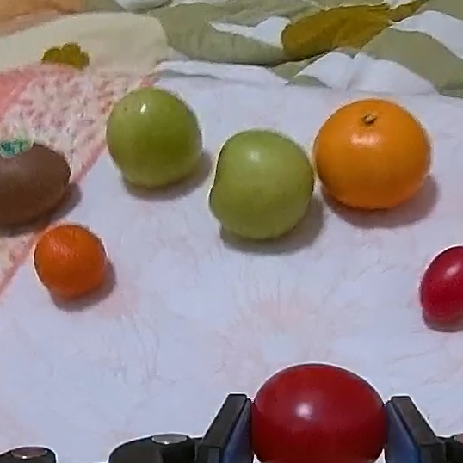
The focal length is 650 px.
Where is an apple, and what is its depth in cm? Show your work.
Pixel: (264, 177)
Edges: (251, 240), (275, 131)
Apparent size = √((275 - 251)² + (240 - 131)²) = 112 px
Real size ≈ 5.3 cm
Distance = focal length · real size / apparent size = 650 · 5.3 / 112 = 30.8 cm
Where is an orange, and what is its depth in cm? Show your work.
Pixel: (370, 146)
Edges: (313, 154), (430, 154)
Apparent size = 430 - 313 = 117 px
Real size ≈ 5.7 cm
Distance = focal length · real size / apparent size = 650 · 5.7 / 117 = 31.7 cm
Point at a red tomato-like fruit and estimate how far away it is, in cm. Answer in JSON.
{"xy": [317, 418], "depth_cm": 12.8}
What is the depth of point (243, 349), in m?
0.28
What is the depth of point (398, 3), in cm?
87.6
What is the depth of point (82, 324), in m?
0.29
